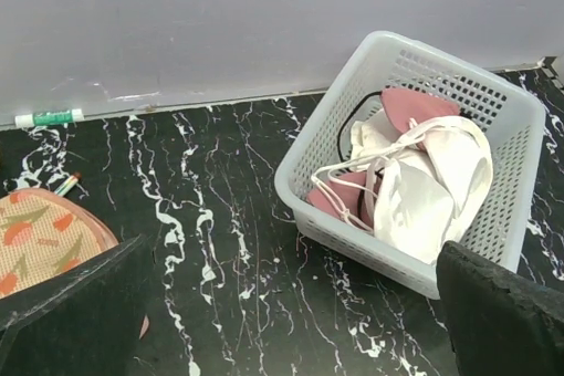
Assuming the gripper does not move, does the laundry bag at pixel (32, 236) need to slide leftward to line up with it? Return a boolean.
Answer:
false
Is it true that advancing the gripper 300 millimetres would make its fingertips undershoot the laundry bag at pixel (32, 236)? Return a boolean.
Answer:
false
